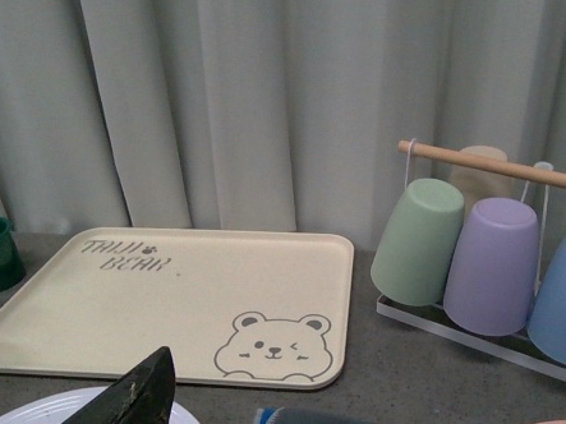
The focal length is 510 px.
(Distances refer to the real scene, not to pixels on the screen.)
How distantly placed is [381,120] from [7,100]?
47.1 cm

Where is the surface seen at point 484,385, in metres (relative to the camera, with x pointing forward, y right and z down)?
(0.447, 0.187, 0.161)

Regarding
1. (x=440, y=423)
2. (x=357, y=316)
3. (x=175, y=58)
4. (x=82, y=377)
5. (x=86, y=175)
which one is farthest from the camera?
(x=86, y=175)

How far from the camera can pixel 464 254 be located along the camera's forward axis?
423 millimetres

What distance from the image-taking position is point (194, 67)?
0.621 m

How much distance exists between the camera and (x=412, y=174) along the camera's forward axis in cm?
54.7

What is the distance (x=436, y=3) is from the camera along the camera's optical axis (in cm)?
53.5

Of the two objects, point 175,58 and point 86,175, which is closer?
point 175,58

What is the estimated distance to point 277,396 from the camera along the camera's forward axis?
0.456 meters

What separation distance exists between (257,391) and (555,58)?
1.589 ft

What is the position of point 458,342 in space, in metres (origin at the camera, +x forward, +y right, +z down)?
(0.499, 0.179, 0.134)

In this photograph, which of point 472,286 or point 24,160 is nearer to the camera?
point 472,286

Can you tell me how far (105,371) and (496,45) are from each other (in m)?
0.524

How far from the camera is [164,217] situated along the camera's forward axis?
72.0cm

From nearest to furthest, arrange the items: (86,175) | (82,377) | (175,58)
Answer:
(82,377) < (175,58) < (86,175)

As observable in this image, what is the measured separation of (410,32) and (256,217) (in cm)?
30.3

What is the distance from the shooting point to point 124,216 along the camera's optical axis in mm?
736

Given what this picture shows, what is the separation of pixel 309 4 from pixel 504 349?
411 millimetres

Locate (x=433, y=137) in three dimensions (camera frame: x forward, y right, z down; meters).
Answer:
(0.622, 0.187, -0.093)

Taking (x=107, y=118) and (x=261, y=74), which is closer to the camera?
(x=261, y=74)

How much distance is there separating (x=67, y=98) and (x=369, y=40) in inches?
14.51

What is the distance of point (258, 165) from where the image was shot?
644mm

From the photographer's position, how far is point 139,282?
2.074ft
